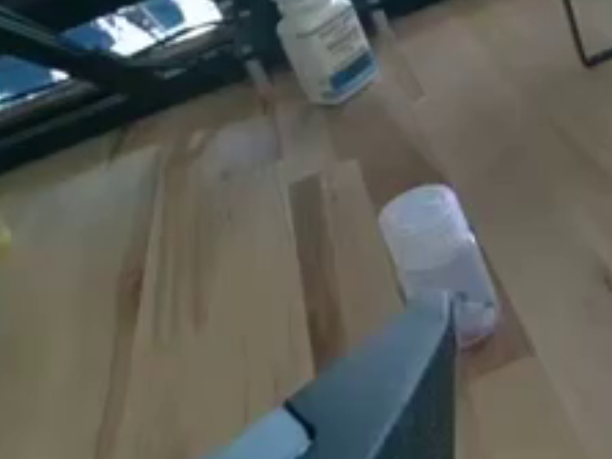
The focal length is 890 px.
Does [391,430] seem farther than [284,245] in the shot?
No

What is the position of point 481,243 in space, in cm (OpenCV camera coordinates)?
(8.3, 0.7, 41.6)

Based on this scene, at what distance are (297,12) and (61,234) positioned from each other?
0.209 m

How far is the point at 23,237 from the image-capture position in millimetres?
644

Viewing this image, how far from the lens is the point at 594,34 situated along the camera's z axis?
554 millimetres

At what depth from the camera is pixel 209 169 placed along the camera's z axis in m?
0.614

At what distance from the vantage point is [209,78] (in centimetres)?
74.5

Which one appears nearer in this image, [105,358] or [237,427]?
[237,427]

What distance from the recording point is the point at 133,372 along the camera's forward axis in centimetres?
45.1

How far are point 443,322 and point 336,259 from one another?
364mm

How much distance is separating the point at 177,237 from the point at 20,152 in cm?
27.1

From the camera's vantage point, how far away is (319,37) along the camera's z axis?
0.581 m

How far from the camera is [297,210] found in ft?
1.696

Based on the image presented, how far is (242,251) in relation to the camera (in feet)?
1.650

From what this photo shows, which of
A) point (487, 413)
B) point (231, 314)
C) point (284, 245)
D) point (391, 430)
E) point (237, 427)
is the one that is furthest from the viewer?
point (284, 245)

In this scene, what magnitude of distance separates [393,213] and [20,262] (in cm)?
33.2

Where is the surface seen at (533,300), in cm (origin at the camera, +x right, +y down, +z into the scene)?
(9.6, 3.0, 36.7)

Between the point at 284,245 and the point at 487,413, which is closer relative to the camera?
the point at 487,413

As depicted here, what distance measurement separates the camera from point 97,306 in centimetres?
52.0

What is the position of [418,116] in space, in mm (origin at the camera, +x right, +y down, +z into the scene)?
(72, -71, 557)

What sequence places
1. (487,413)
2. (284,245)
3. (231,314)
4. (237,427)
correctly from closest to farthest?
1. (487,413)
2. (237,427)
3. (231,314)
4. (284,245)

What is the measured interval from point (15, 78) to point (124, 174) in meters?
0.273

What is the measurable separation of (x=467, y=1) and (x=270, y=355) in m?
0.395
